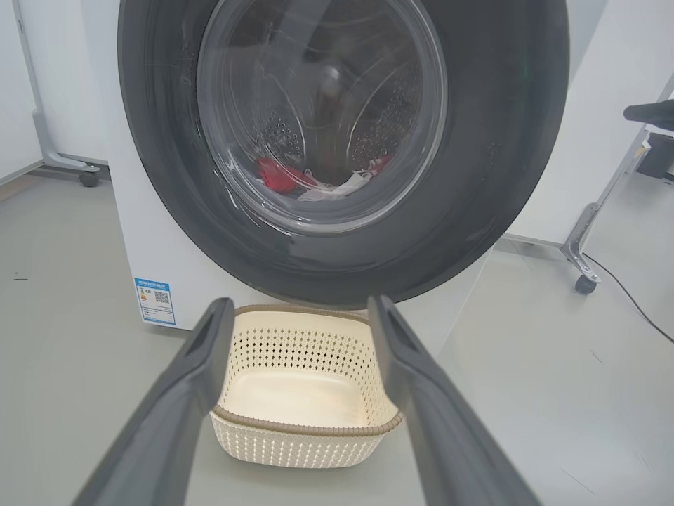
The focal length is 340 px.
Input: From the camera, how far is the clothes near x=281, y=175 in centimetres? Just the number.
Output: 52.8
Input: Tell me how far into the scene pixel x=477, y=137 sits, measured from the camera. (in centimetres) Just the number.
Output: 41.8
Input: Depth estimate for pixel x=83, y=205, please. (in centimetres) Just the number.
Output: 99.4
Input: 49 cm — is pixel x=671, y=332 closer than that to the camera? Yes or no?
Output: No
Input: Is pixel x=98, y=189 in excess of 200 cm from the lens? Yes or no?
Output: No
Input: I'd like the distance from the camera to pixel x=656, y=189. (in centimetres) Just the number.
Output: 262.5
